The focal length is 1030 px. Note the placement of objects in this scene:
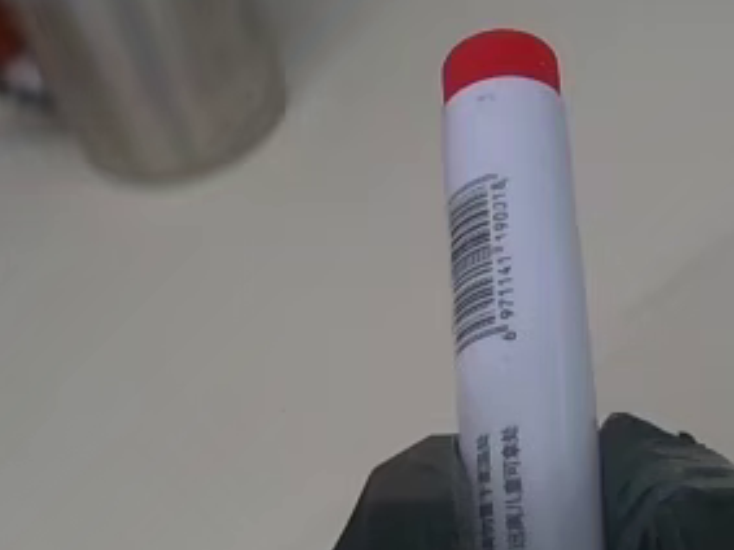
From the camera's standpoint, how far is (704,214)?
0.271 m

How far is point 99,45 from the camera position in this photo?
322mm

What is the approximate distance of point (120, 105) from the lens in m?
0.333

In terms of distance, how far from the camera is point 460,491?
0.281 ft

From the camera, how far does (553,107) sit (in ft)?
0.376

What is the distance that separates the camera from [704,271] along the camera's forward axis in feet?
0.842

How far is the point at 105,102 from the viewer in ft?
1.095

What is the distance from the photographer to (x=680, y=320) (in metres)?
0.247

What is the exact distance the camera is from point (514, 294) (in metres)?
0.101
